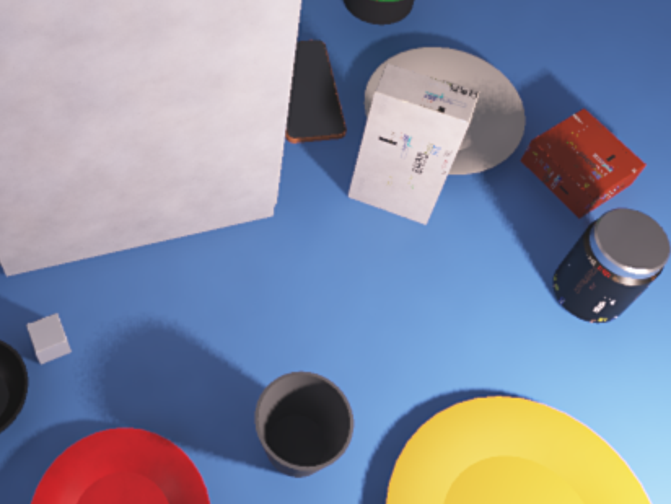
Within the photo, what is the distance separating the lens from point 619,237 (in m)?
0.797

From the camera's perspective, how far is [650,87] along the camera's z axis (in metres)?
1.032

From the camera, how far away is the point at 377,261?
0.881 metres

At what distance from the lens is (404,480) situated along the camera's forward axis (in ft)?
2.525

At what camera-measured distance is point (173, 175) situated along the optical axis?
75.7cm

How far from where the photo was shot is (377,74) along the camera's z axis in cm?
97.5

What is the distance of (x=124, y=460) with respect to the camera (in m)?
0.749

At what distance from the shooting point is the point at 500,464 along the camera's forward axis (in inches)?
31.47
